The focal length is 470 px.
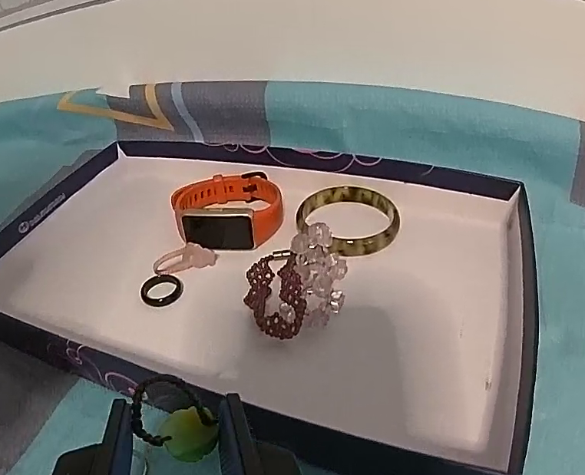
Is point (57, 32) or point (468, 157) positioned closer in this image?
point (468, 157)

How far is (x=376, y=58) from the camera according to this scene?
35.1 centimetres

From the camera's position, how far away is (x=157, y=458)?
0.545 feet

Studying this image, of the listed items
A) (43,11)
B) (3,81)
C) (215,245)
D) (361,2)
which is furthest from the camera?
(3,81)

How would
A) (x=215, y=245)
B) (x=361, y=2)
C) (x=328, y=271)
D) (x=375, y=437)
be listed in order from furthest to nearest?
(x=361, y=2)
(x=215, y=245)
(x=328, y=271)
(x=375, y=437)

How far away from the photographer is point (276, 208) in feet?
0.895

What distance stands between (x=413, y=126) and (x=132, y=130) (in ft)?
0.887

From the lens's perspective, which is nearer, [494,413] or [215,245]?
[494,413]

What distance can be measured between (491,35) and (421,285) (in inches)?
8.11

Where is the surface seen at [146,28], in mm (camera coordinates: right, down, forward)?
(-125, -200, 397)

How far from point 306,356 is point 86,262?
0.155 meters

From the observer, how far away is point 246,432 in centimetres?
9.8

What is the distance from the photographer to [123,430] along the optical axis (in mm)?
95

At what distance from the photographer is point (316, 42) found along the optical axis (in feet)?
1.181

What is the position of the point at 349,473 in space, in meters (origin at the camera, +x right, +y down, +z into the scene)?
(0.025, 0.084, 0.155)

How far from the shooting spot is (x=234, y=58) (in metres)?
0.391

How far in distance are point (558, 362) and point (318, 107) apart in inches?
10.16

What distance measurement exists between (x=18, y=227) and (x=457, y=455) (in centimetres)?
28.3

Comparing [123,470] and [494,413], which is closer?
[123,470]

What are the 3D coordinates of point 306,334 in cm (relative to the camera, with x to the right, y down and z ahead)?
(0.7, 4.5, 21.6)

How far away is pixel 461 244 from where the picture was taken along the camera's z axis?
10.40 inches

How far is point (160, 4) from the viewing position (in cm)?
37.9

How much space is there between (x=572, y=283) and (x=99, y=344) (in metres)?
0.260
